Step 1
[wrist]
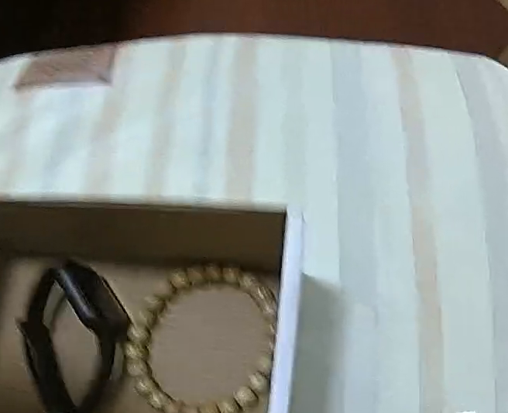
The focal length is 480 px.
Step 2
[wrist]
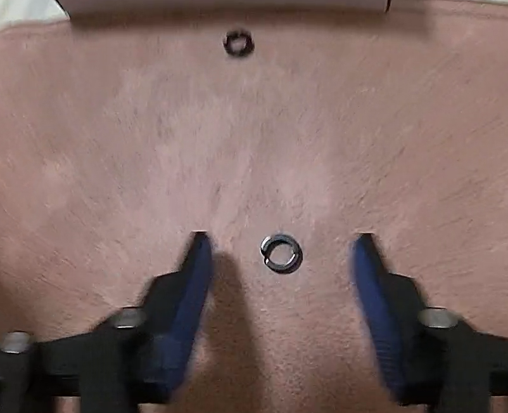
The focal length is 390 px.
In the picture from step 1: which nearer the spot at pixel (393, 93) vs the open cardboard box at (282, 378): the open cardboard box at (282, 378)
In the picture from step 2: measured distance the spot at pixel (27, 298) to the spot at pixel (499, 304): 18.4 centimetres
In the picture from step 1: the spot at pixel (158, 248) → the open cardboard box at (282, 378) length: 9.6 centimetres
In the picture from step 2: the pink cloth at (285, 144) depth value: 14.6 centimetres
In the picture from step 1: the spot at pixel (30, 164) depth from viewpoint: 27.0 centimetres
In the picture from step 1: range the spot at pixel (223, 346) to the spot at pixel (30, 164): 16.4 centimetres
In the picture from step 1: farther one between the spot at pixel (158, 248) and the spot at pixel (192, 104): the spot at pixel (192, 104)
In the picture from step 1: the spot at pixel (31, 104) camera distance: 28.8 centimetres
